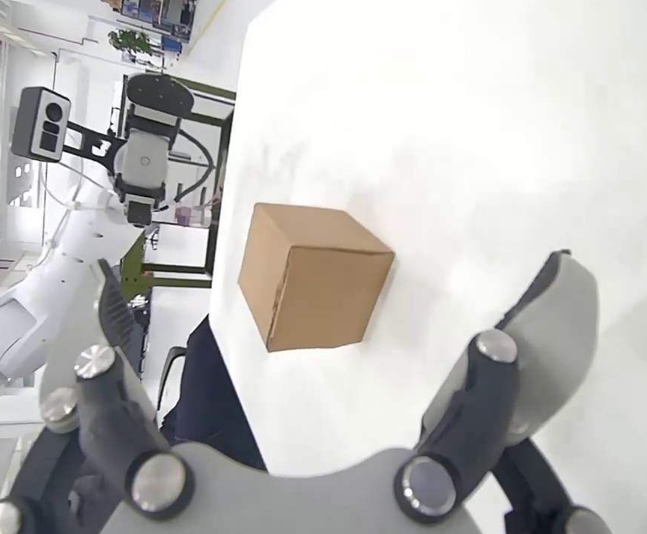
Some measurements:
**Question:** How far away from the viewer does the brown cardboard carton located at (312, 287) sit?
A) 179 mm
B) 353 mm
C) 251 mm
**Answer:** C

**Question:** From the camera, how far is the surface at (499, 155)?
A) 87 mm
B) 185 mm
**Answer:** B

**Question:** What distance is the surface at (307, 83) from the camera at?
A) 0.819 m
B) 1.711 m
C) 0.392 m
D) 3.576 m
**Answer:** C

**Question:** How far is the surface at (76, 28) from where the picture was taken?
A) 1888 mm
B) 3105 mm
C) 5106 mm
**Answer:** C

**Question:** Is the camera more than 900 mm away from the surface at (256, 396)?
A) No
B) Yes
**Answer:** A

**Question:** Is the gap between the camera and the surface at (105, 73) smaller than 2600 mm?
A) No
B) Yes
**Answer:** A

